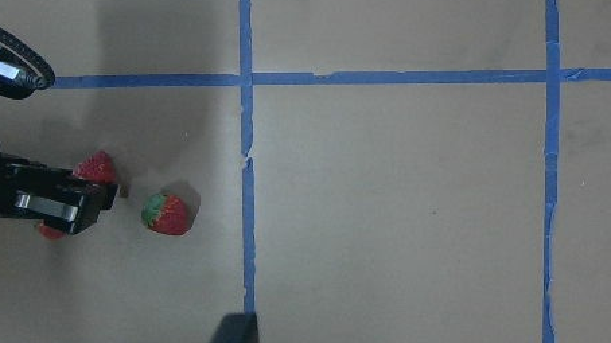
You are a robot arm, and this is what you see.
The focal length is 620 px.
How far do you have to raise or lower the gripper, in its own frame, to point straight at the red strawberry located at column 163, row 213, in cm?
You'd move 6.2 centimeters down.
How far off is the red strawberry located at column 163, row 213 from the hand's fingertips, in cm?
It measures 37.4 centimeters.
